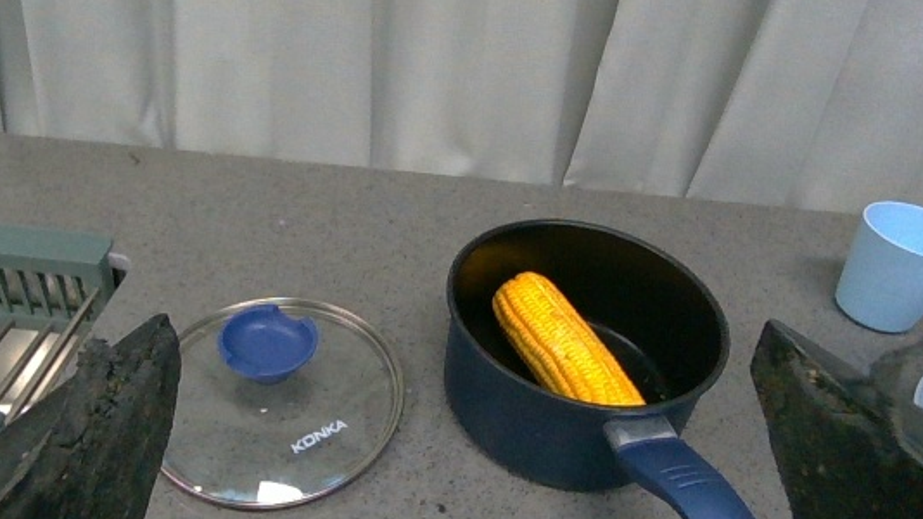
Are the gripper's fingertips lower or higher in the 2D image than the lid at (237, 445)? In the 2D image, the gripper's fingertips appear higher than the lid at (237, 445).
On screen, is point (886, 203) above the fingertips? Yes.
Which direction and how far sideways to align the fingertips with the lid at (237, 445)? About 10.8 cm to the left.
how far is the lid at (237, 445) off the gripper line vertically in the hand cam A correction of 26.8 cm down.
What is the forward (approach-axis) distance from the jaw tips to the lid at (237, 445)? Around 21.7 cm to go.
